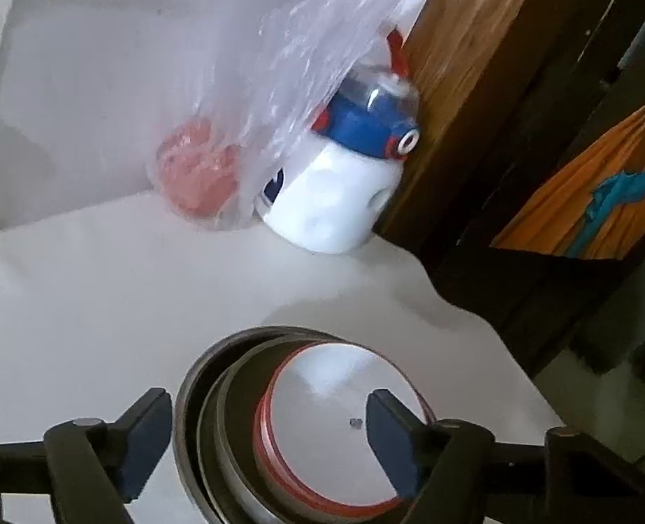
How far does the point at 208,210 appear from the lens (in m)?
0.396

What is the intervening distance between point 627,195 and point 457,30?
0.696m

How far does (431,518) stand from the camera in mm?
67

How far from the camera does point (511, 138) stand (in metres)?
0.647

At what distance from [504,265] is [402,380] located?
0.694 meters

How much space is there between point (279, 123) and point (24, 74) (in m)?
0.168

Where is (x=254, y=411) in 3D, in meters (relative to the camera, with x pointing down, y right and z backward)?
(0.072, -0.032, -0.245)

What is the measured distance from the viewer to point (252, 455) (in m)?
0.226

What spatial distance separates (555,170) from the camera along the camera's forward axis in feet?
2.440

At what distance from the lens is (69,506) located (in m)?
0.064

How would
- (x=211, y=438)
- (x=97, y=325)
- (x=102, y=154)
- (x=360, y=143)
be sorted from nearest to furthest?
1. (x=211, y=438)
2. (x=97, y=325)
3. (x=102, y=154)
4. (x=360, y=143)

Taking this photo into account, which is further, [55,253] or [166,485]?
[55,253]

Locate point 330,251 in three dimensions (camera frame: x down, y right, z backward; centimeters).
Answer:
(-0.9, 0.7, -45.4)

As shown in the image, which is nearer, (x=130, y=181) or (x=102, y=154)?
(x=102, y=154)

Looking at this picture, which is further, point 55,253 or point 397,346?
point 397,346

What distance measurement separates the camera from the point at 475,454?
89 millimetres

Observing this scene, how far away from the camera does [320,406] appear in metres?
0.247

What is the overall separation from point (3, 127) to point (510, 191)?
2.165 ft

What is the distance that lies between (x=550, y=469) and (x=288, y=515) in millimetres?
158

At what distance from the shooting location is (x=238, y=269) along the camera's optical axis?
399 millimetres

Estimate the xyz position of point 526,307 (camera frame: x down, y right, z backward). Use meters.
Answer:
(0.097, 0.455, -1.099)

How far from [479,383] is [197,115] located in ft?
1.035

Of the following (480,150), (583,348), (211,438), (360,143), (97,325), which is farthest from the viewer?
(583,348)
